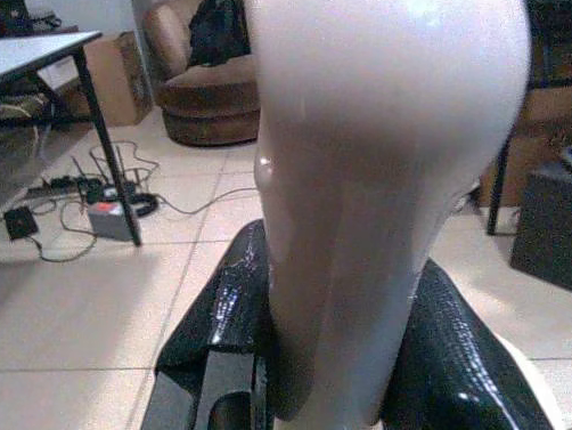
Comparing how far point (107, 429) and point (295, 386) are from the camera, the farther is point (107, 429).
